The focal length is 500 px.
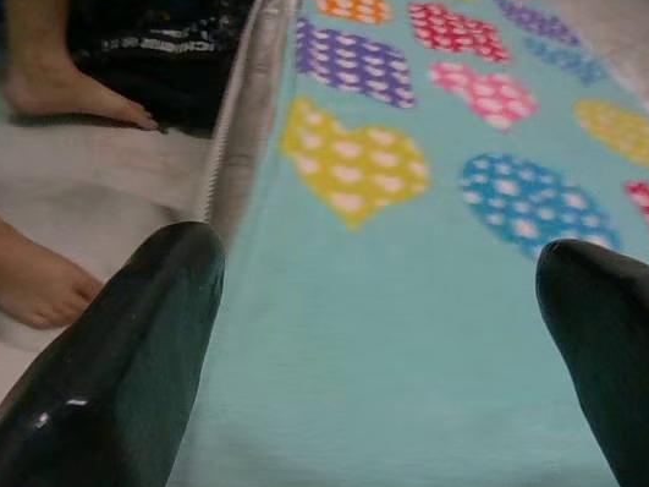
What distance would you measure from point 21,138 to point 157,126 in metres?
0.22

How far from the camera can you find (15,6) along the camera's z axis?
2.565ft

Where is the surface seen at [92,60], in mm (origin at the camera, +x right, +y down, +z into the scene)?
(-420, -332, 910)

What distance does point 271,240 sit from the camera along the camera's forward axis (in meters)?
0.27

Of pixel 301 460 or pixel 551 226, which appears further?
pixel 551 226

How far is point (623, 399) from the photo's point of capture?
0.238 feet

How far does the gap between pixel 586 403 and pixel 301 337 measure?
153mm

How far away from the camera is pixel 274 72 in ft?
1.34

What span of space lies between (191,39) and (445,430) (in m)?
0.87

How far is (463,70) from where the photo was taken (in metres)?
0.52

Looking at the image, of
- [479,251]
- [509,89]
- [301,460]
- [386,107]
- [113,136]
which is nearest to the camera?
[301,460]

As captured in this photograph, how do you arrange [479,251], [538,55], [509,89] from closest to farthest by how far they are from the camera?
[479,251] → [509,89] → [538,55]

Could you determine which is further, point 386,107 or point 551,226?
point 386,107

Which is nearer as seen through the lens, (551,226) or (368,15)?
(551,226)

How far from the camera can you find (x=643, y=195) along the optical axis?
0.43 meters

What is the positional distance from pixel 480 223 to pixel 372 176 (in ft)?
0.26

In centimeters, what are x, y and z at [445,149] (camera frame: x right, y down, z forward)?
(9.7, -7.5, 39.0)

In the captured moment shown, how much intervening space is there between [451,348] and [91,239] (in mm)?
678

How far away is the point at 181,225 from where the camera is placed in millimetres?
98

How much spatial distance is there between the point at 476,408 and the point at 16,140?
90.2 cm

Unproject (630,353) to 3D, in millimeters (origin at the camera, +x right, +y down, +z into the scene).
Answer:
(44, 16, 70)

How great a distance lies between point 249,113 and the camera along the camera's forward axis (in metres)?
0.39

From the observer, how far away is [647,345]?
66 mm
